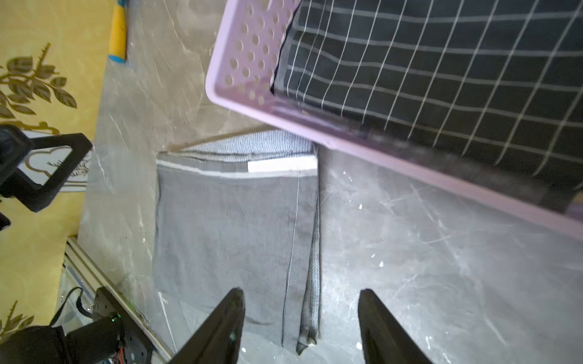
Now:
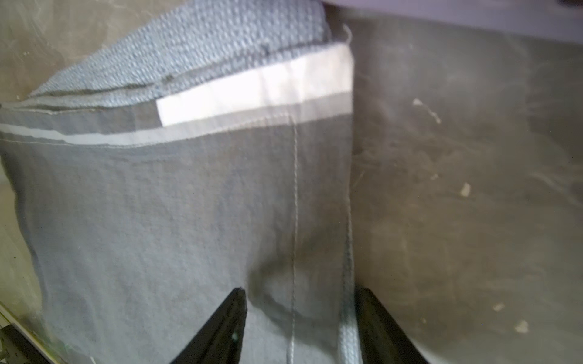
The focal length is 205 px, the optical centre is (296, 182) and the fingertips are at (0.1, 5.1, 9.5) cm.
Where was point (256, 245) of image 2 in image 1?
[279, 223]
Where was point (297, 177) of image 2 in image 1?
[297, 196]
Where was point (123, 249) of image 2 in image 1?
[211, 228]
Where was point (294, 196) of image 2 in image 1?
[296, 203]
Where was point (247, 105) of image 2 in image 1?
[283, 169]
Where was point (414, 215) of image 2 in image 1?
[343, 216]
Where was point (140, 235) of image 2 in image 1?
[223, 220]
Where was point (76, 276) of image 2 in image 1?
[177, 244]
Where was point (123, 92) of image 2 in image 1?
[233, 156]
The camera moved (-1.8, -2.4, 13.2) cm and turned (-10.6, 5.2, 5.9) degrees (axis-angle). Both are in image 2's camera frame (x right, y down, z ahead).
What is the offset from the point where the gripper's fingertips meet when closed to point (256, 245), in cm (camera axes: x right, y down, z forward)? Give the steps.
Match in image 1: (279, 223)
Lens distortion: small
With the camera's turn undone = (279, 223) rotated by (10.6, -5.2, -5.9) degrees = (263, 187)
Shift in y = 187 - 245 = -58 px
Pixels from centre = 187 - 182 = 5 px
Depth = (focal length * move down - pixels from centre * move ahead) / shift = (205 * (-2.4) - 5 * 13.2) / (-58) = (-492 - 66) / (-58) = -558 / (-58) = 9.6 cm
Right of the camera ~ -1.8 cm
Down from the camera ~ 2.8 cm
From the fingertips = (right, down, depth) - fingertips = (-1.8, 2.8, 9.6) - (0.1, 5.1, 9.5) = (-1.9, -2.3, 0.1) cm
Would closing now pinch that exact spot? no
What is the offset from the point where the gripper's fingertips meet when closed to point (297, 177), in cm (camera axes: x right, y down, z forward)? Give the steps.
Match in image 1: (297, 196)
Lens distortion: small, but non-square pixels can throw off triangulation
Estimated depth ~ 8.1 cm
Right of the camera = (x - centre x) * depth / focal length = (297 - 296) * 8.1 / 205 = 0.0 cm
Down from the camera = (y - centre y) * depth / focal length = (177 - 182) * 8.1 / 205 = -0.2 cm
From the fingertips = (right, down, depth) - fingertips = (0.0, -0.2, 8.1) - (0.1, 5.1, 9.5) = (-0.1, -5.3, -1.4) cm
Would closing now pinch that exact spot? no
